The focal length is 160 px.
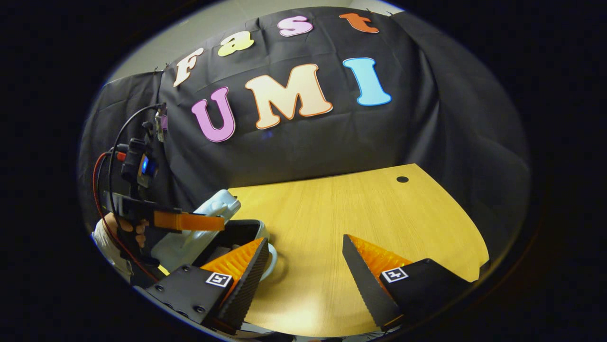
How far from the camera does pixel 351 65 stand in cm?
54.9

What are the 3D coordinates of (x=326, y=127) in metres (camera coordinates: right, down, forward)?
(0.107, -0.259, 0.699)

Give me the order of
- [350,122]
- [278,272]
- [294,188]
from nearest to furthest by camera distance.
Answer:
[278,272] < [350,122] < [294,188]

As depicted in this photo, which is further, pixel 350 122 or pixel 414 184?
pixel 350 122

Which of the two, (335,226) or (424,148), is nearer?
(335,226)

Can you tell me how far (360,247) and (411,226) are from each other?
39.6 cm

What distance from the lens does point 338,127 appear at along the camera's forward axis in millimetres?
693

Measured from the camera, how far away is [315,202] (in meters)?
0.622

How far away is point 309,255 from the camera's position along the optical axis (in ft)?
1.229

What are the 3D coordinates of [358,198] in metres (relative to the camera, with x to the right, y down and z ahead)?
(0.221, 0.108, 0.578)

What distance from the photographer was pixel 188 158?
2.685 ft

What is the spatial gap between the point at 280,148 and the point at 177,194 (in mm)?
873

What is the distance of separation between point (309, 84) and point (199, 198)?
1111 millimetres

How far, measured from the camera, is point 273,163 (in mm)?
804

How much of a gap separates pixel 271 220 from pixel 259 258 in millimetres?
477

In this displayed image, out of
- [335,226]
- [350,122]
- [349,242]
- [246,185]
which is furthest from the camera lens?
[246,185]

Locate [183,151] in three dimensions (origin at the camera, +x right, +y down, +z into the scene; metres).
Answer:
(-0.835, -0.180, 0.794)

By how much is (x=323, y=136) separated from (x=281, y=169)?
0.301 meters

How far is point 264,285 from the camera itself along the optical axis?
0.292m

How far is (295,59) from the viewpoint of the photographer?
1.847 feet

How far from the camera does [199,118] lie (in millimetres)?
700

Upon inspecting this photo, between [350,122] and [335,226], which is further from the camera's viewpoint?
[350,122]

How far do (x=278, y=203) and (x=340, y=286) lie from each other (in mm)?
485
